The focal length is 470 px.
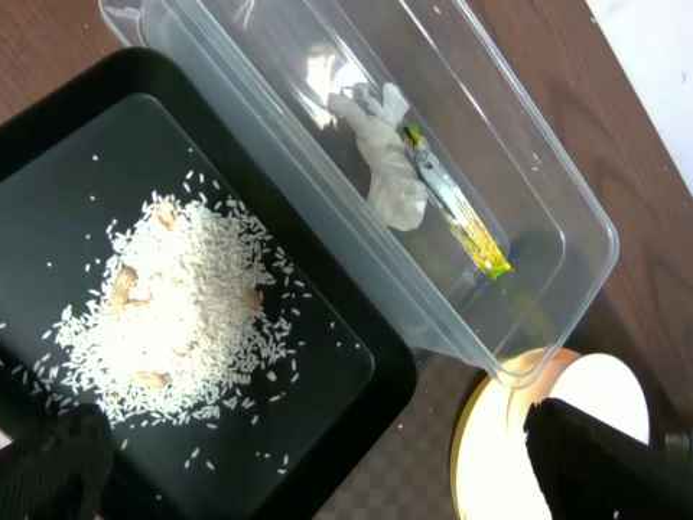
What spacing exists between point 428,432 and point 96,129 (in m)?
0.310

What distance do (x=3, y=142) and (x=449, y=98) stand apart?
0.268 m

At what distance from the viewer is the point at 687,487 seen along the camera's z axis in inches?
2.45

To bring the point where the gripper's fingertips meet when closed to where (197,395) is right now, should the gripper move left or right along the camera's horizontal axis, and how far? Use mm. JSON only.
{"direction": "left", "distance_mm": 86}

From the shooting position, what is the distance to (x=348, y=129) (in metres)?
0.337

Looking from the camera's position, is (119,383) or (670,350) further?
(670,350)

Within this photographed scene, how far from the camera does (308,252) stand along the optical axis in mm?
311

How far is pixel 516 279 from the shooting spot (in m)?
0.343

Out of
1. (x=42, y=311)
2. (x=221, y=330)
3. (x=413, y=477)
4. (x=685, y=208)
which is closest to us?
(x=42, y=311)

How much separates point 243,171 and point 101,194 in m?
0.085

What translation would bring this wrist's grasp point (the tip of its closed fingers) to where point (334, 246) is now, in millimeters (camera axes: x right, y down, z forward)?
(0, -42, 190)

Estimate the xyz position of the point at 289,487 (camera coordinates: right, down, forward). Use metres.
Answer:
(-0.037, 0.149, 0.303)

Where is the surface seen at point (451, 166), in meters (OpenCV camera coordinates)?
(0.078, -0.070, 0.357)

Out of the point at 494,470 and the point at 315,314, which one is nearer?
the point at 315,314

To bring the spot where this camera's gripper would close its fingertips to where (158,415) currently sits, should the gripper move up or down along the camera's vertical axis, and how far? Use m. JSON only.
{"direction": "down", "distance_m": 0.060}

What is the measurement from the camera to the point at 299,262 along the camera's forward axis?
0.318 metres

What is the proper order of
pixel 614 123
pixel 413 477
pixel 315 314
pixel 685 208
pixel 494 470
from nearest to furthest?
1. pixel 315 314
2. pixel 413 477
3. pixel 494 470
4. pixel 614 123
5. pixel 685 208

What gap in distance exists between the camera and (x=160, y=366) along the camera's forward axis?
27.6 cm

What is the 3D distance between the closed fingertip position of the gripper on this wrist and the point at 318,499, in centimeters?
23.1

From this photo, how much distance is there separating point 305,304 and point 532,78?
0.981 ft

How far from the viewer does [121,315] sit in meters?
0.268

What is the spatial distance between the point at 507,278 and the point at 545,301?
0.044 m

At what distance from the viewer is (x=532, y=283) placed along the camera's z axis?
0.328 meters

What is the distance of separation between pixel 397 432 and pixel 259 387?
0.113 metres

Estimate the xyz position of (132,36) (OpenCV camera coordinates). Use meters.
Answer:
(-0.131, -0.137, 0.278)

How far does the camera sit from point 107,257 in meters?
0.267

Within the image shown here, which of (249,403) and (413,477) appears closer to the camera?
(249,403)
